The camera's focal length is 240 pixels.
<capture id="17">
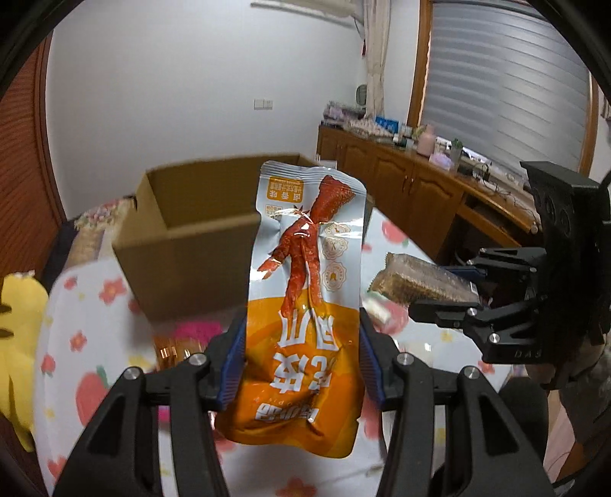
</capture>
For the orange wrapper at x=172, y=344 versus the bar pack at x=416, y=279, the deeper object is the orange wrapper.
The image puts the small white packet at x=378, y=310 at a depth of 28.9 cm.
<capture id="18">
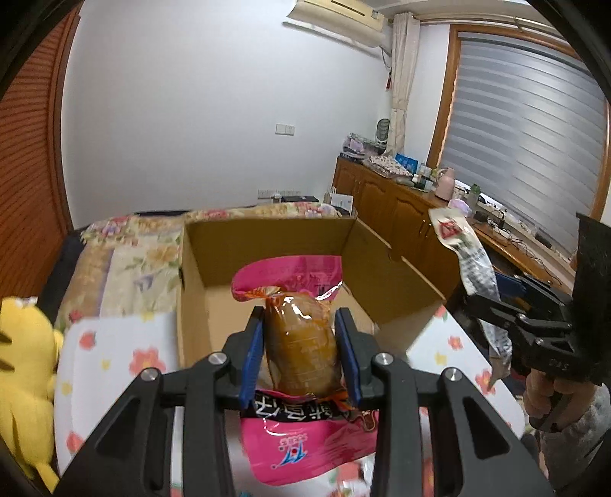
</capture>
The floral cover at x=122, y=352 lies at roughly 23.3 cm from the camera.
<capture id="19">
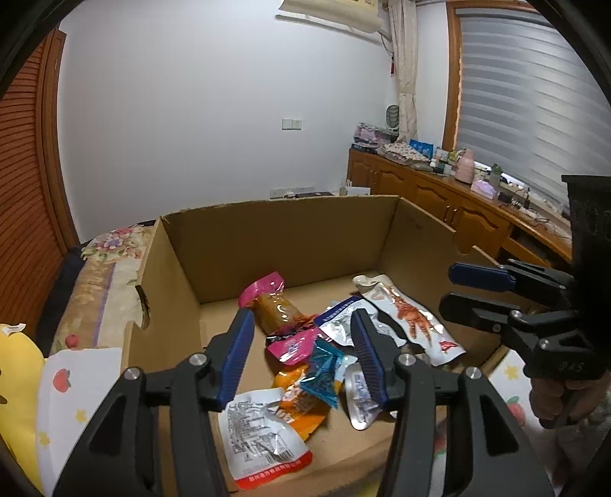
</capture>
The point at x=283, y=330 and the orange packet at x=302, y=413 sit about 9.0 cm from each other.
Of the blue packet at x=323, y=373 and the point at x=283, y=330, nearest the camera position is the blue packet at x=323, y=373.
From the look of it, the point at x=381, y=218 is 31.8 cm from the camera.
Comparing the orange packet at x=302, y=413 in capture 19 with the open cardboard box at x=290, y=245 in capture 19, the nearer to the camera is the orange packet.
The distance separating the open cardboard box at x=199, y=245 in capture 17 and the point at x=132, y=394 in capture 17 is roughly 17.3 cm.
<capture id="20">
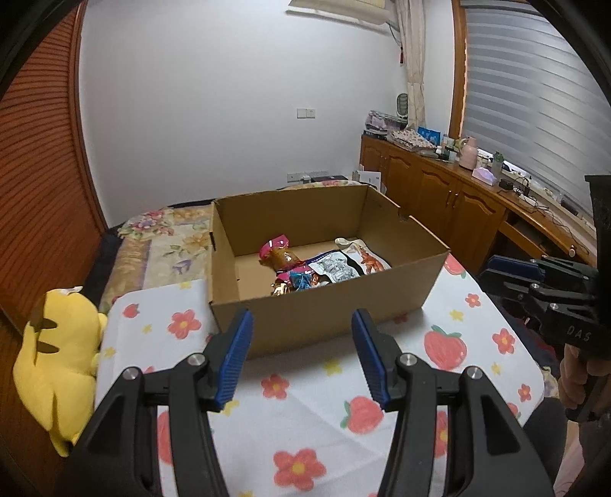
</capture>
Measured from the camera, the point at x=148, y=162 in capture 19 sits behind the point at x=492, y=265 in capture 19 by 120.4 cm.
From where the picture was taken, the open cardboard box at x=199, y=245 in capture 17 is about 20.9 cm away.
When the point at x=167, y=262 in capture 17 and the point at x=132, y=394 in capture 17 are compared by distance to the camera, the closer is the point at x=132, y=394 in capture 17.
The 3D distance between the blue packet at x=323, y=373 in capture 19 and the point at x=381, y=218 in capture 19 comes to 22.7 cm.
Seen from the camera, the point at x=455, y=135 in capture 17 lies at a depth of 135.8 cm.
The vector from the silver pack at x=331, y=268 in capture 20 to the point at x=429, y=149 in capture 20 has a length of 169.6 cm.
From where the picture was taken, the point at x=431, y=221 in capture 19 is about 26.1 cm away.
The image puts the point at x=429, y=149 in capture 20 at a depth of 151.5 cm.
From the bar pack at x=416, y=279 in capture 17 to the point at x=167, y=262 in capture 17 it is 22.4 cm.
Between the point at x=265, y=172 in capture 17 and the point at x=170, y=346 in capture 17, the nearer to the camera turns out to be the point at x=265, y=172 in capture 17.
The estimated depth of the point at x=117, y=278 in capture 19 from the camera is 62.6 cm.
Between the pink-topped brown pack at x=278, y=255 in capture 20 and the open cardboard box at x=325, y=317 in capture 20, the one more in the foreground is the open cardboard box.
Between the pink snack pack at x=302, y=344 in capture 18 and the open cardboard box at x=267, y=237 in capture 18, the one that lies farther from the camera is the open cardboard box.
